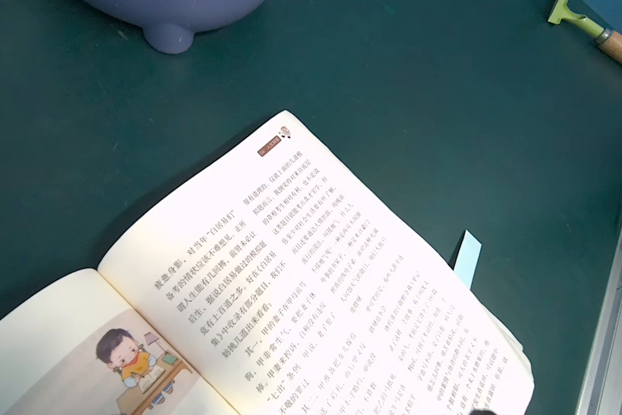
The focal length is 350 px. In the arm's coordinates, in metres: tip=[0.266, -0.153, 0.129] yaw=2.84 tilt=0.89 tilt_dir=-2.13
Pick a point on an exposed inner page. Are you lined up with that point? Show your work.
Exposed inner page: pixel (322, 317)
Spot straight below the gripper: (247, 380)
Error right in the image ~ 0.045 m
Error up in the image ~ 0.031 m
Image right, in the arm's axes = (cos(yaw), sin(yaw)) = (cos(2.84), sin(2.84)) = (-0.955, 0.297)
Image up, in the arm's axes = (-sin(yaw), cos(yaw)) = (-0.297, -0.955)
Move = error right * image right + error up * image up = 0.045 * (-0.955, 0.297) + 0.031 * (-0.297, -0.955) = (-0.052, -0.016) m
Goal = tip + move = (0.266, -0.153) + (-0.052, -0.016) = (0.214, -0.169) m
Length of the move = sqrt((-0.052)**2 + (-0.016)**2) = 0.054 m
Lined up (within 0.02 m)? 0.054 >= 0.02, so no
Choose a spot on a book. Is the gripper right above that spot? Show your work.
Book: pixel (294, 356)
Spot straight below the gripper: (247, 380)
Error right in the image ~ 0.027 m
Error up in the image ~ 0.011 m
Image right, in the arm's axes = (cos(yaw), sin(yaw)) = (cos(2.84), sin(2.84)) = (-0.955, 0.297)
Image up, in the arm's axes = (-sin(yaw), cos(yaw)) = (-0.297, -0.955)
Move = error right * image right + error up * image up = 0.027 * (-0.955, 0.297) + 0.011 * (-0.297, -0.955) = (-0.029, -0.002) m
Goal = tip + move = (0.266, -0.153) + (-0.029, -0.002) = (0.237, -0.155) m
Length of the move = sqrt((-0.029)**2 + (-0.002)**2) = 0.029 m
Lined up (within 0.02 m)? 0.029 >= 0.02, so no
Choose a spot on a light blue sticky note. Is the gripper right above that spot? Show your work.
Light blue sticky note: pixel (469, 251)
Spot straight below the gripper: (247, 380)
Error right in the image ~ 0.173 m
Error up in the image ~ 0.082 m
Image right, in the arm's axes = (cos(yaw), sin(yaw)) = (cos(2.84), sin(2.84)) = (-0.955, 0.297)
Image up, in the arm's axes = (-sin(yaw), cos(yaw)) = (-0.297, -0.955)
Move = error right * image right + error up * image up = 0.173 * (-0.955, 0.297) + 0.082 * (-0.297, -0.955) = (-0.190, -0.027) m
Goal = tip + move = (0.266, -0.153) + (-0.190, -0.027) = (0.076, -0.180) m
Length of the move = sqrt((-0.190)**2 + (-0.027)**2) = 0.192 m
Lined up (within 0.02 m)? 0.192 >= 0.02, so no
